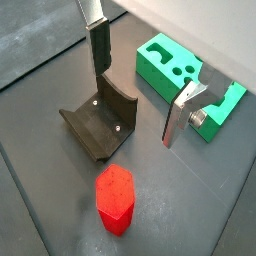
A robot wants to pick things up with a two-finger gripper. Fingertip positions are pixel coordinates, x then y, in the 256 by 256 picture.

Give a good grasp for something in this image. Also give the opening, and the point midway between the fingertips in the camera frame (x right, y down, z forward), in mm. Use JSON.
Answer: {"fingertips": [[90, 205], [140, 195]], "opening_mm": 67, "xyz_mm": [-12, 73, 208]}

